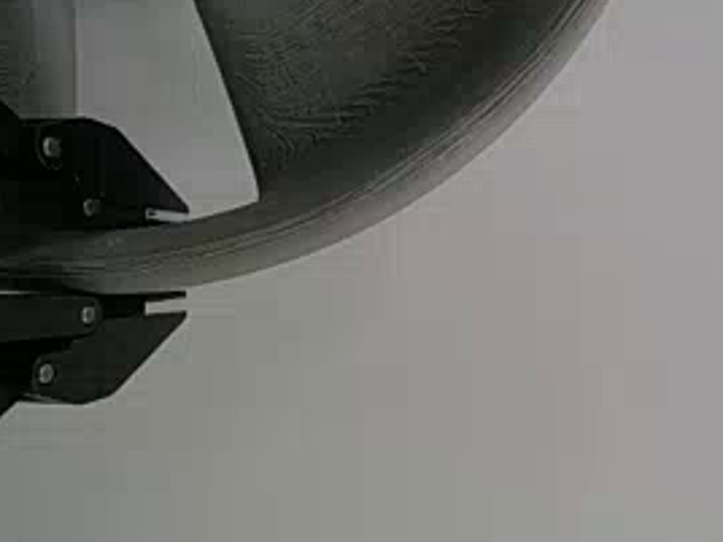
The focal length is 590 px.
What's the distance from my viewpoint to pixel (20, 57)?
147 millimeters.
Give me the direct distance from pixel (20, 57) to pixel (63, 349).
76 millimeters.
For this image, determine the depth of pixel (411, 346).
256 millimeters.
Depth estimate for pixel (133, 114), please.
254 millimeters.
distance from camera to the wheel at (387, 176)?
120 millimeters.
